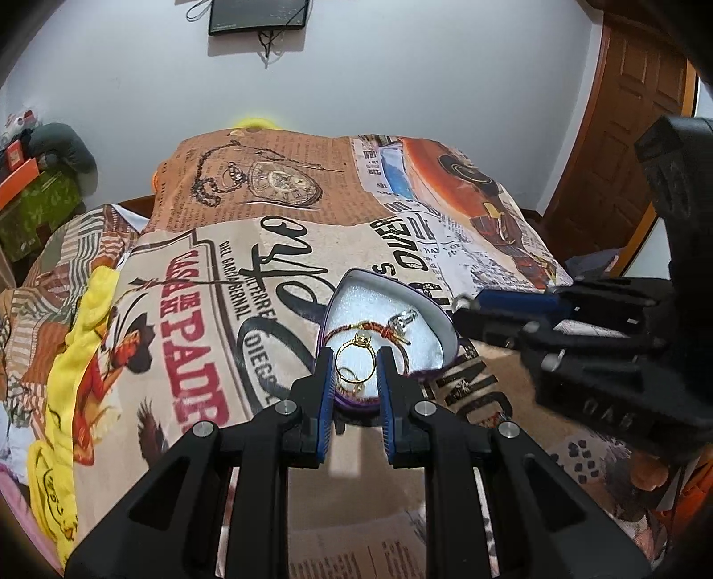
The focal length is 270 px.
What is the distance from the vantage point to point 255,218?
0.33m

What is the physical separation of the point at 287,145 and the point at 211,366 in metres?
0.52

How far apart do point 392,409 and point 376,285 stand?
0.14 m

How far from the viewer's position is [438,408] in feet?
0.26

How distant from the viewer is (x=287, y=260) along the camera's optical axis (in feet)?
0.92

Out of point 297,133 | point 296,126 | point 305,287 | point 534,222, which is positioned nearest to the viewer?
point 305,287

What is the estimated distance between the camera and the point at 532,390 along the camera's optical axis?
16.9 cm

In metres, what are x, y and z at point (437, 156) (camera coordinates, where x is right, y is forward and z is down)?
(0.199, 0.609, -0.327)

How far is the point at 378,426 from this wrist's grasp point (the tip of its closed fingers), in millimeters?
78

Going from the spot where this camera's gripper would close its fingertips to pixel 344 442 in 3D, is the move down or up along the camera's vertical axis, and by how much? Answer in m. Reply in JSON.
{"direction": "down", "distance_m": 0.069}

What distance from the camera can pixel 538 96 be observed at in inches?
44.88

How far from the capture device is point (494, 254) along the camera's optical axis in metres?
0.36

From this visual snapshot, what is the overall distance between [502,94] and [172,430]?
1840 mm

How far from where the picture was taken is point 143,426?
0.13 meters

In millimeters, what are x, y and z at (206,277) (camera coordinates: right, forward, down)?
(-149, 242, -9)

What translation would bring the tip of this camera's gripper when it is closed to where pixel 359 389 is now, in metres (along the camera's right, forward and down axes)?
(0.001, 0.035, 0.031)

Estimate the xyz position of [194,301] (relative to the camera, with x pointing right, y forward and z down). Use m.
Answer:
(-0.135, 0.200, 0.012)

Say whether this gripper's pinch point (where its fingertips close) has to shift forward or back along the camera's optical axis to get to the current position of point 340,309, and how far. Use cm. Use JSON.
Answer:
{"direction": "forward", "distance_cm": 7.1}

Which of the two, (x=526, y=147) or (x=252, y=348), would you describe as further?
(x=526, y=147)

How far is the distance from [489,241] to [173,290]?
1.558ft

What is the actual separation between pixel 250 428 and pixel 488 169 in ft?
6.16

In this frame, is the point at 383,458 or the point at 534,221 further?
the point at 534,221

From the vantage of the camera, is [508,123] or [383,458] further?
[508,123]

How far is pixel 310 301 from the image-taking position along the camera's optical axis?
0.22 meters

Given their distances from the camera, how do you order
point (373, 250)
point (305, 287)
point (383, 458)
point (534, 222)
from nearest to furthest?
point (383, 458), point (305, 287), point (373, 250), point (534, 222)

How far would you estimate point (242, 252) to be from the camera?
283 mm

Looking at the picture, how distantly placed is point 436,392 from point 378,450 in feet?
0.21
